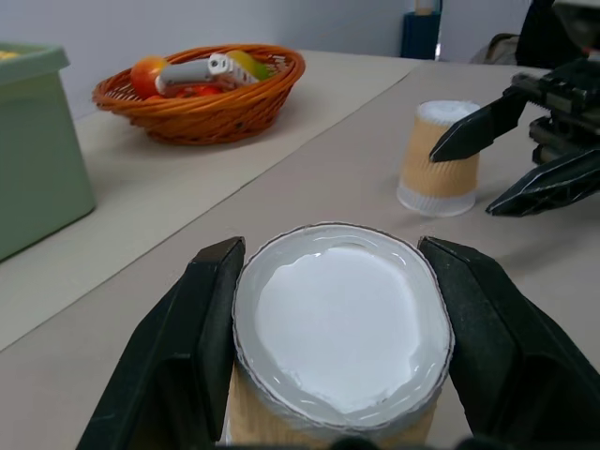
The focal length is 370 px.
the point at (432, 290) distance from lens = 8.1 cm.
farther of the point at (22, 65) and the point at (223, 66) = The point at (223, 66).
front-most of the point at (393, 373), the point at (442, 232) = The point at (393, 373).
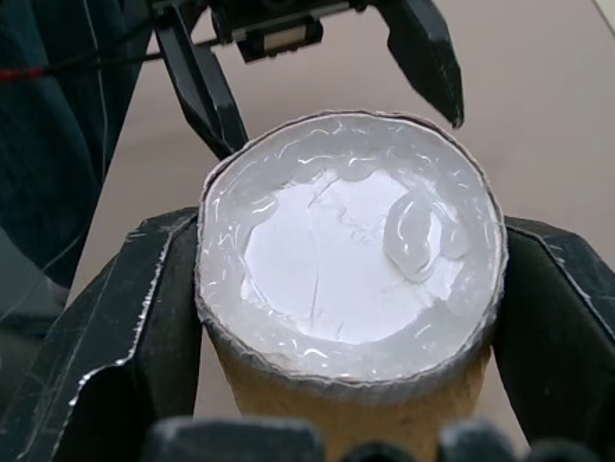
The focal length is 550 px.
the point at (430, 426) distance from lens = 8.3 cm.
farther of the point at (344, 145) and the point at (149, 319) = The point at (344, 145).
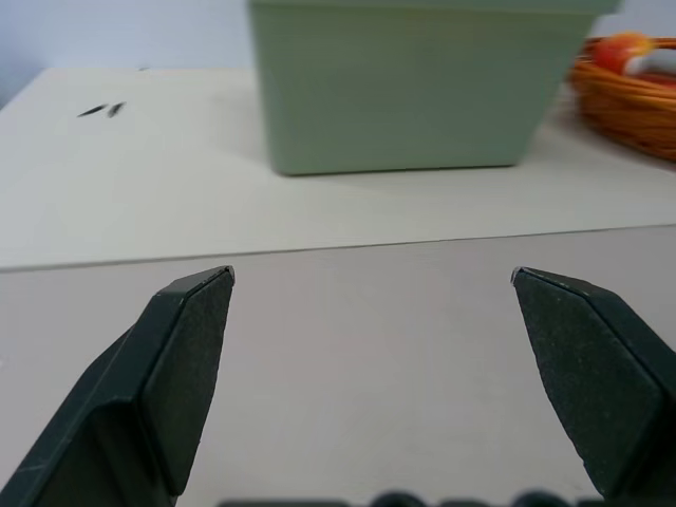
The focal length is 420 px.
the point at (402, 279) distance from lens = 26.2 cm.
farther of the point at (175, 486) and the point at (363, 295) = The point at (363, 295).
